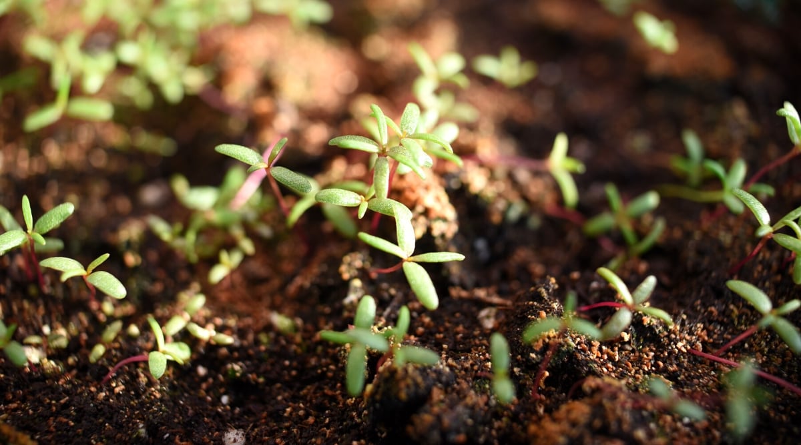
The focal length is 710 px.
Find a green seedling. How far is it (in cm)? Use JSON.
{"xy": [561, 333], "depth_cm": 10.8}
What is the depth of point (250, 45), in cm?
16.7
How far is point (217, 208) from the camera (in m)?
0.135
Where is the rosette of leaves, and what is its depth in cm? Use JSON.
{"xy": [88, 275], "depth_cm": 11.1}
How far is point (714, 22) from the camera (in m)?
0.180
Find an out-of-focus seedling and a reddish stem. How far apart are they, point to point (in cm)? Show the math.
Out-of-focus seedling: pixel (506, 67), depth ≈ 15.7 cm
Reddish stem: pixel (123, 364), depth ≈ 11.5 cm
Offset across the image ≈ 8.9 cm
Depth offset = 15.7 - 11.5 = 4.2 cm
Total distance = √(offset across the image² + depth offset²) = √(8.9² + 4.2²) = 9.8 cm
